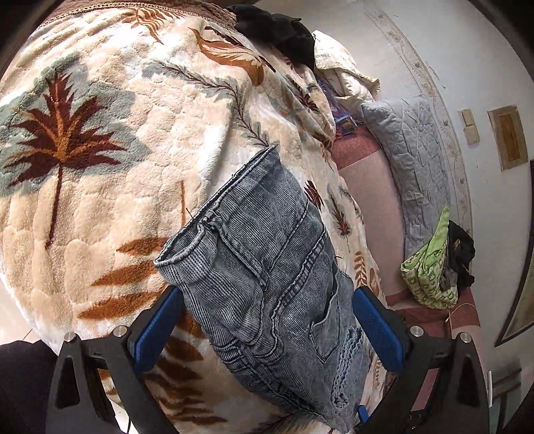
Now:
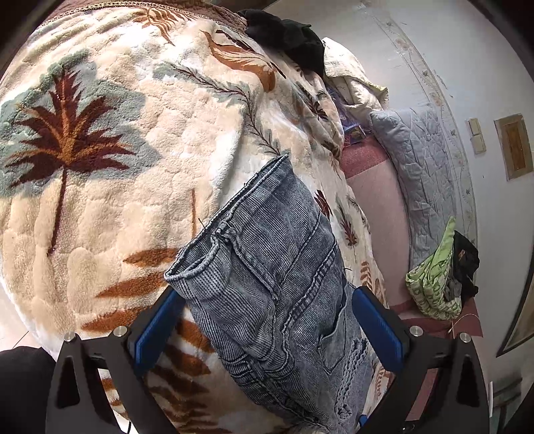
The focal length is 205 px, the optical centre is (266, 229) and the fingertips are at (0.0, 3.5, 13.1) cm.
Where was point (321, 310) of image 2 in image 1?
[311, 297]
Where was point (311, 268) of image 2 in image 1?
[300, 255]
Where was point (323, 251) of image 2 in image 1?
[312, 238]
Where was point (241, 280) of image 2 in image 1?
[228, 266]
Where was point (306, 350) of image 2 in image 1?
[297, 336]
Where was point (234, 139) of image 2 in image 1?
[222, 132]
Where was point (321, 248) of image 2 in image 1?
[310, 236]
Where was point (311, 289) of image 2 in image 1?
[300, 276]
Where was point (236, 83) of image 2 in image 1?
[224, 78]
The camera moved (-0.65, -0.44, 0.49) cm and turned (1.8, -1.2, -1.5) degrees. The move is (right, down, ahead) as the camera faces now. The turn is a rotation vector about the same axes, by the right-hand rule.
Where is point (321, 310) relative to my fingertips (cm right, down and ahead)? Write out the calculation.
Same point in image 1: (311, 297)
Lens distortion: small
With the camera's turn undone = (311, 297) rotated by (-1.8, 1.2, 1.5) degrees = (314, 306)
Shift in x = 314 − 321 = -7 px, too small to triangulate
Estimated depth ≈ 16.8 cm
Right of the camera ≈ 5.0 cm
Down from the camera ≈ 7.3 cm
Offset = (right, down, depth) − fingertips = (5.0, 7.3, 16.8) − (0.0, 3.5, 13.1) = (5.0, 3.8, 3.7) cm
Between the fingers? no
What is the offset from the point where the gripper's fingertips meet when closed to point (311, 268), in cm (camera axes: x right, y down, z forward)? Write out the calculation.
Same point in image 1: (300, 255)
Lens distortion: small
With the camera's turn undone = (300, 255) rotated by (-1.8, 1.2, 1.5) degrees = (304, 263)
Shift in x = 304 − 311 = -7 px, too small to triangulate
Estimated depth ≈ 17.8 cm
Right of the camera ≈ 4.1 cm
Down from the camera ≈ 3.5 cm
Offset = (right, down, depth) − fingertips = (4.1, 3.5, 17.8) − (0.0, 3.5, 13.1) = (4.1, 0.0, 4.7) cm
Between the fingers? no
